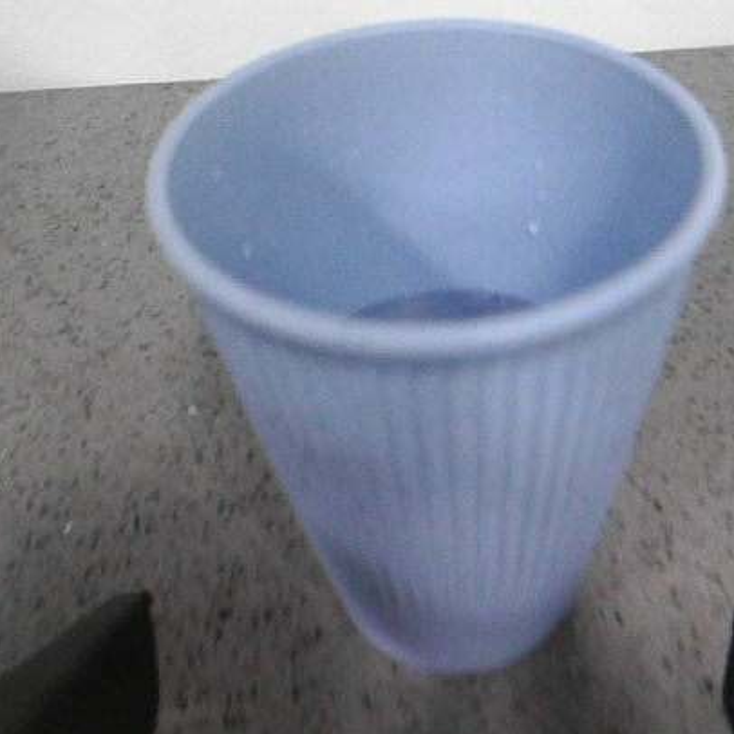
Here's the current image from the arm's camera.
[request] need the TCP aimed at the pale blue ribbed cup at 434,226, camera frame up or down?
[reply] up
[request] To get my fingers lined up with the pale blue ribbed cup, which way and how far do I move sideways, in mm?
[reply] 5 mm to the left
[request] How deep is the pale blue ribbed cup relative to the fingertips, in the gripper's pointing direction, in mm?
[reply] 80 mm
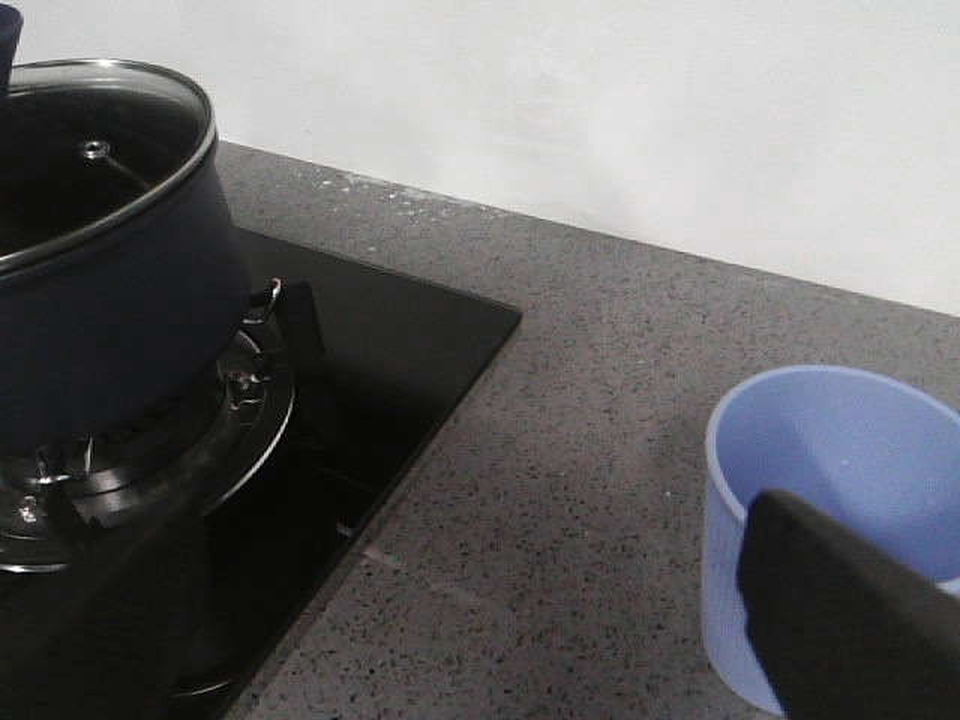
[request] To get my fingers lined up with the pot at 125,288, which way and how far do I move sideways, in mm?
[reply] 127 mm to the left
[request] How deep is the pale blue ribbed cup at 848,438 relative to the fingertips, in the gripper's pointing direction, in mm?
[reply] 124 mm
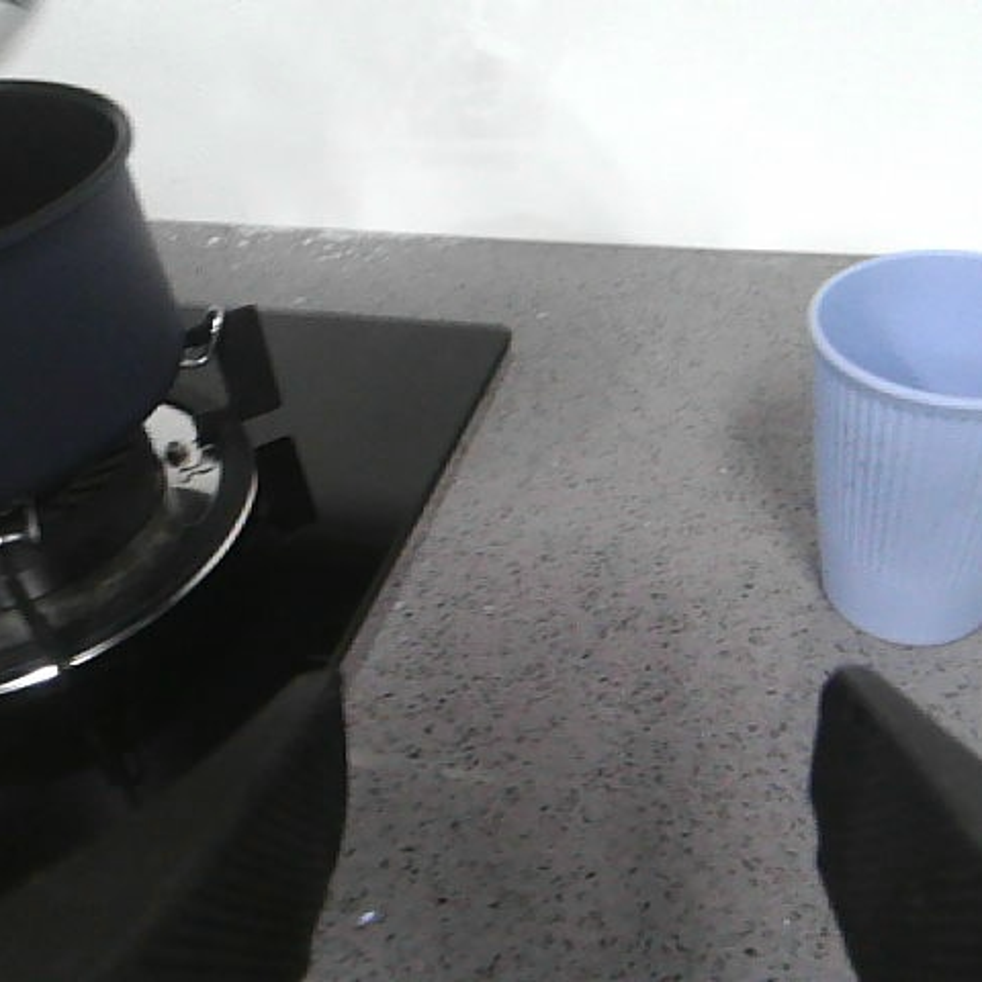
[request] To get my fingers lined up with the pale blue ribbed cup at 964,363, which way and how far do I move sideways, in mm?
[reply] 117 mm to the right
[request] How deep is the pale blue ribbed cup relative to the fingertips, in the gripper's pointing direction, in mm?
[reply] 214 mm
